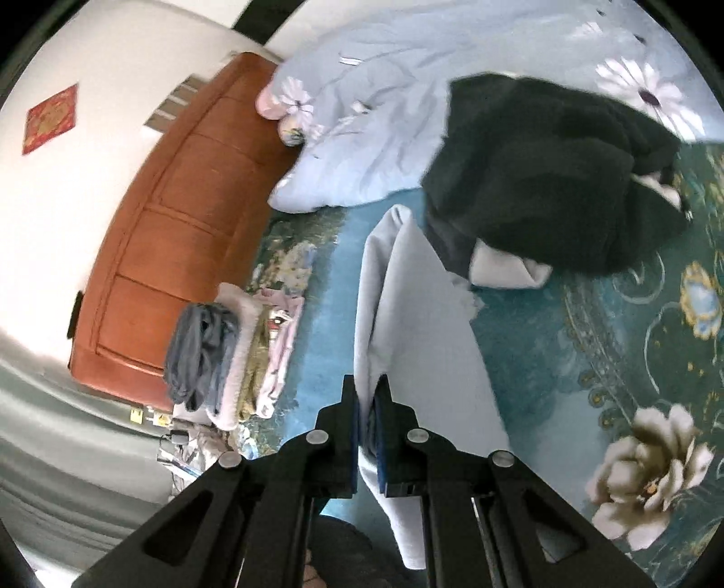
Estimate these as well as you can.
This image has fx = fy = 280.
how far away is the bed @ column 565, row 325 from the camera in this shot
Measure in millimetres. A rough figure will do.
=> 257
Compare the depth of the surface at column 520, row 277 and the surface at column 185, row 387. Which is farther?
=> surface at column 185, row 387
which one is more distant the surface at column 323, row 102 or the surface at column 312, row 466
=> surface at column 323, row 102
Tell me which of the surface at column 496, row 118 and the dark garment @ column 548, row 180 is more distant from the lens.
=> surface at column 496, row 118
How much distance lies between the surface at column 559, row 374 and the brown headboard @ column 181, row 217, point to point, in millimetres? A rough figure will do.
=> 1130
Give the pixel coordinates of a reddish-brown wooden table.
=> No reddish-brown wooden table visible
Depth reading at the light blue quilt @ column 389, row 118, in millimetres? A rough figure will do.
=> 499
